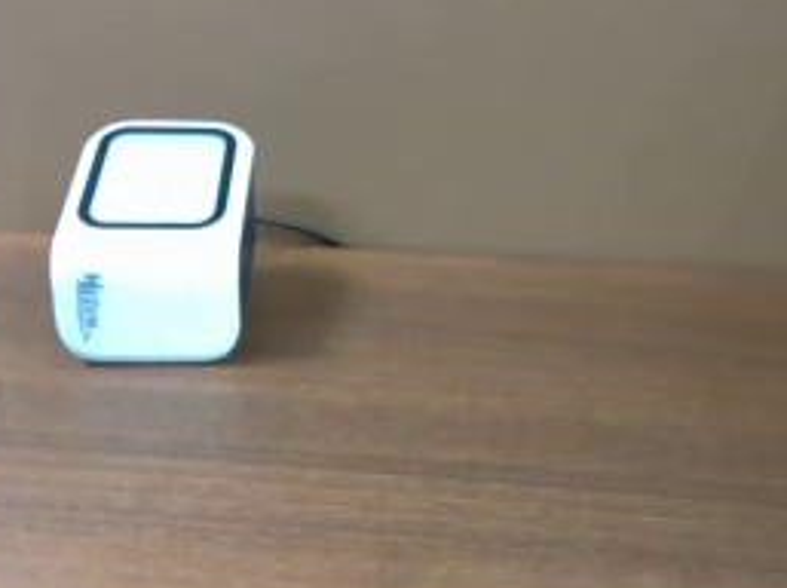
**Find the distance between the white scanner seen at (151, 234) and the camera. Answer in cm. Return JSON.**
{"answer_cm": 48.0}

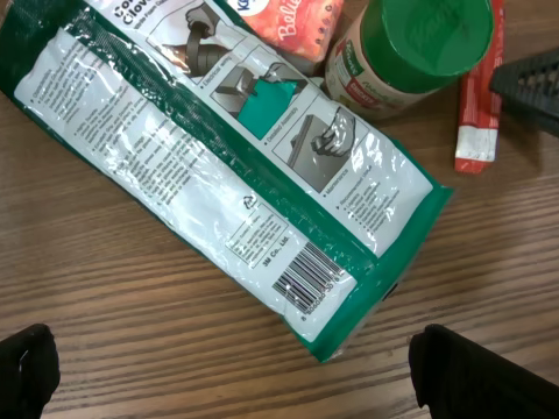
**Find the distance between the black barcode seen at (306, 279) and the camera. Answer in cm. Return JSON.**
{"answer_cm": 23.1}

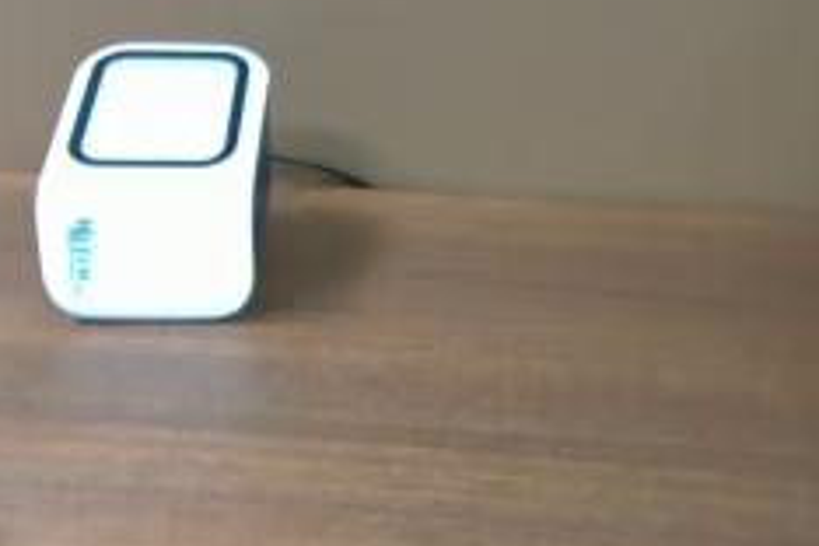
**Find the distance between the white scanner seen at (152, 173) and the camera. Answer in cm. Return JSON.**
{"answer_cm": 47.9}

